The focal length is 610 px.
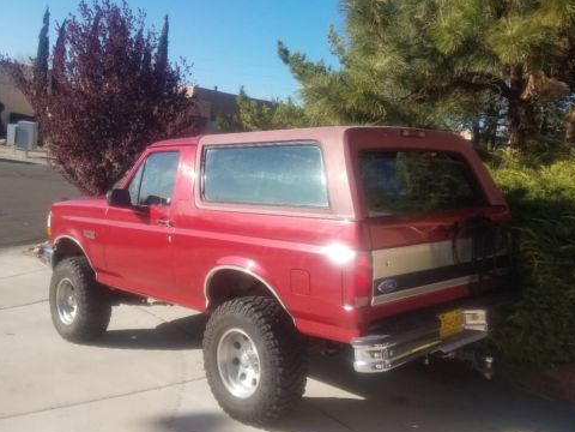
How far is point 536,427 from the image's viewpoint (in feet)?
13.0

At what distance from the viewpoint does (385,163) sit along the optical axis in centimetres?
371

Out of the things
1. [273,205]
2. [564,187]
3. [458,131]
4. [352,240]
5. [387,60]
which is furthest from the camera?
[458,131]

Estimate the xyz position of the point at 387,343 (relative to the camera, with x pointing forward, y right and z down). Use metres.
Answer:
(3.18, 0.52, 0.66)

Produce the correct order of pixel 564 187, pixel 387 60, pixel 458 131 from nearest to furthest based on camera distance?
pixel 564 187
pixel 387 60
pixel 458 131

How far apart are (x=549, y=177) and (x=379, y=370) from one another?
8.59 feet

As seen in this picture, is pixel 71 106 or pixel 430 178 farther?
pixel 71 106

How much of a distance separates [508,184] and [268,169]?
85.1 inches

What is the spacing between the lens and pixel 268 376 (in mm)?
3647

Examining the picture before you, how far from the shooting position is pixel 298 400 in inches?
147

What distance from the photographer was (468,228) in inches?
152

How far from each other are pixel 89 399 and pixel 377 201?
8.15 feet

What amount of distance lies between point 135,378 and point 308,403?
1375 millimetres

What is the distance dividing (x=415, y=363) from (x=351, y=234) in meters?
2.27

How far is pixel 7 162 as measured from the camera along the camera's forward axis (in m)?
26.5

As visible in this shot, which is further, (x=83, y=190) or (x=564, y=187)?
(x=83, y=190)

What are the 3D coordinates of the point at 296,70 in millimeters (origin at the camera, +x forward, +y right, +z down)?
(6647, 98, -1593)

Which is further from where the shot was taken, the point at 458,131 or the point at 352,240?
the point at 458,131

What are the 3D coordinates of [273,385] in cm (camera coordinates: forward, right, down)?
(364, -8, 101)

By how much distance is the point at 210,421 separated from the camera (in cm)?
398

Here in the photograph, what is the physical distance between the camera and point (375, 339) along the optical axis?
3.19 meters

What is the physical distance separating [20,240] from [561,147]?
8.87 metres

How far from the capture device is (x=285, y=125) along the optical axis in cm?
757
